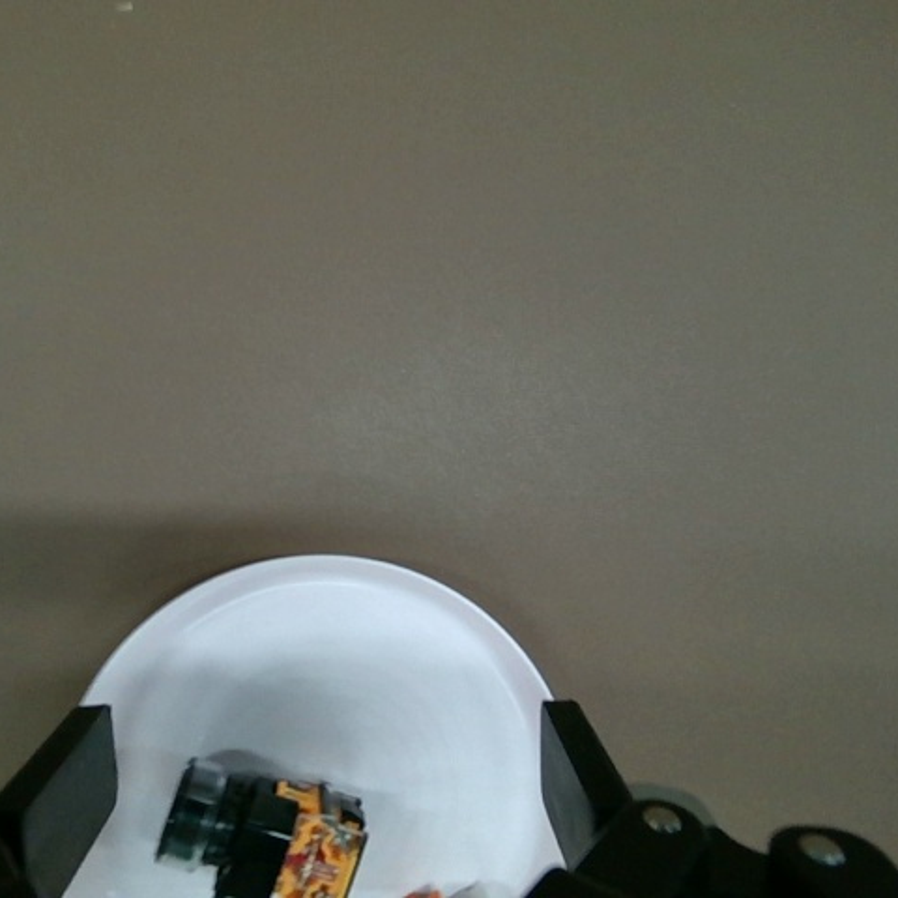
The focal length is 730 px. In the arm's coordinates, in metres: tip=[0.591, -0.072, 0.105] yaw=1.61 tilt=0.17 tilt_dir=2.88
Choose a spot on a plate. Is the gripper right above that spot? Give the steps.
Plate: pixel (343, 672)
Going straight down, the gripper lands at: (328, 625)
Error right in the picture ≈ 0.005 m
Error up in the picture ≈ -0.018 m
Picture right, in the arm's axes = (cos(yaw), sin(yaw)) = (cos(1.61), sin(1.61)) = (-0.039, 0.999)
Picture up, in the arm's axes = (-sin(yaw), cos(yaw)) = (-0.999, -0.039)
Move = error right × picture right + error up × picture up = 0.005 × (-0.039, 0.999) + (-0.018) × (-0.999, -0.039) = (0.018, 0.006) m
Goal = tip + move = (0.591, -0.072) + (0.018, 0.006) = (0.609, -0.066) m
Distance to move = √(0.018² + 0.006²) = 0.019 m
Lined up (within 0.02 m)? 0.019 < 0.02, so yes
